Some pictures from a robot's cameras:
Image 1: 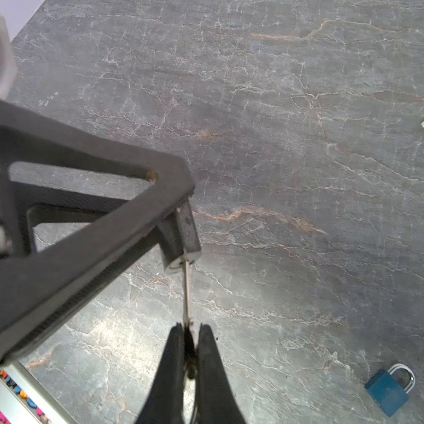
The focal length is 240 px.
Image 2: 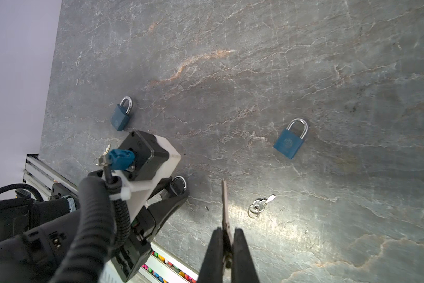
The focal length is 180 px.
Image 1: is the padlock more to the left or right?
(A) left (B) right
B
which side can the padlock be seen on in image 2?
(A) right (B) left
A
